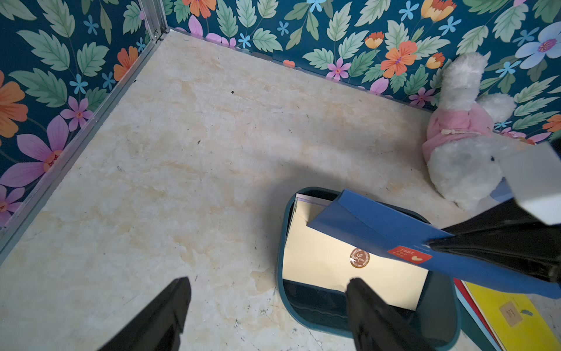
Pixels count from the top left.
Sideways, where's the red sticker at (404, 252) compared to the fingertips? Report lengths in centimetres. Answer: 14.6 to the right
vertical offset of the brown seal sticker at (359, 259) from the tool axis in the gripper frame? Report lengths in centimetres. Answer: 13.5 down
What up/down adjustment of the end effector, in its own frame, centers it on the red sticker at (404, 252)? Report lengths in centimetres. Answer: 7.9 down
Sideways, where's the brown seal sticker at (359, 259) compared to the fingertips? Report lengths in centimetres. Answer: 12.4 to the right
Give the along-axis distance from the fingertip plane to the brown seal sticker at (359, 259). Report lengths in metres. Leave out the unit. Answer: 0.136
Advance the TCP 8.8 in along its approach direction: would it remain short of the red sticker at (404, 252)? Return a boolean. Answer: False
